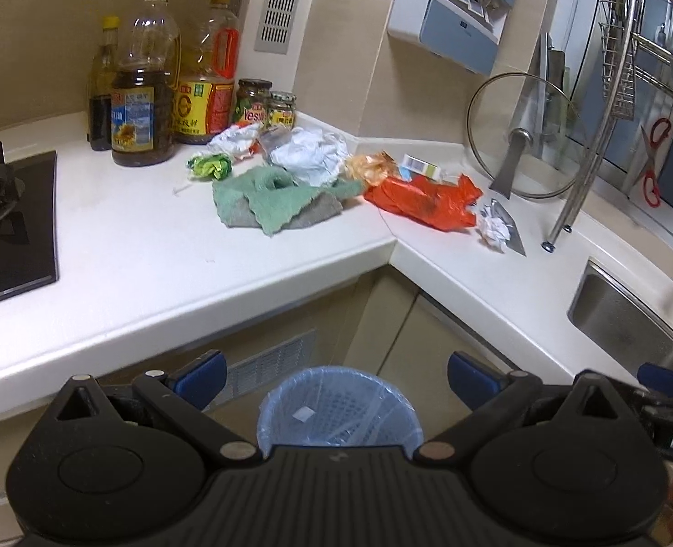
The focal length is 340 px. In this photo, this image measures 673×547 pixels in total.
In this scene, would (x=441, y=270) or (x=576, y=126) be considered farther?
(x=576, y=126)

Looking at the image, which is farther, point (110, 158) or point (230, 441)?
point (110, 158)

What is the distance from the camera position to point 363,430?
56.1 centimetres

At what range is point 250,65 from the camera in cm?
57.5

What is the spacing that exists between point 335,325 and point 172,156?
0.386 m

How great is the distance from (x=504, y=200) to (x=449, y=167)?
0.590 feet

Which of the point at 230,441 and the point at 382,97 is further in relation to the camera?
the point at 382,97

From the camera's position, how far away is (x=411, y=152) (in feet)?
2.296

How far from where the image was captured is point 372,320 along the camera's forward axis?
53.6cm

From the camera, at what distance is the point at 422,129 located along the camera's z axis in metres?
0.701

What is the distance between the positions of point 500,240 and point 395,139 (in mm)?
323

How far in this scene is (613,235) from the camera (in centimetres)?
63.9

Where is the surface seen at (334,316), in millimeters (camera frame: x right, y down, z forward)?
(-3, 61, 483)

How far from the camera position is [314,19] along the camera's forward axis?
0.566 m

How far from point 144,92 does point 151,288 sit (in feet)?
1.025

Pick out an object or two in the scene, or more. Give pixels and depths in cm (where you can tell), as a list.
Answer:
- gas hob (13,223)
- green wrapper (211,164): 42.9 cm
- blue lined trash bin (340,409): 56.6 cm
- orange plastic bag (427,201): 44.8 cm
- small paper ball (495,228): 47.0 cm

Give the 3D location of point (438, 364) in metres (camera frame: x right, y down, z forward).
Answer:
(0.145, 0.130, 0.457)

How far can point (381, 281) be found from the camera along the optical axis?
19.67 inches
